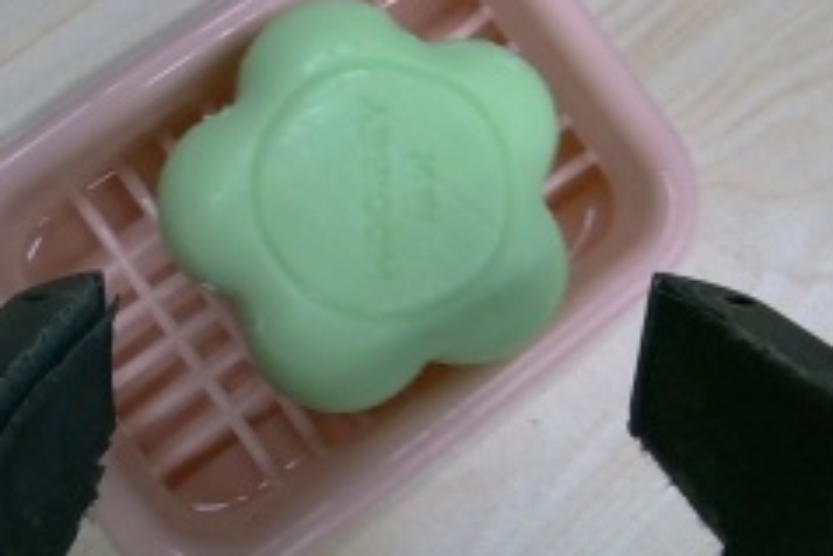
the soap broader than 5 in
No.

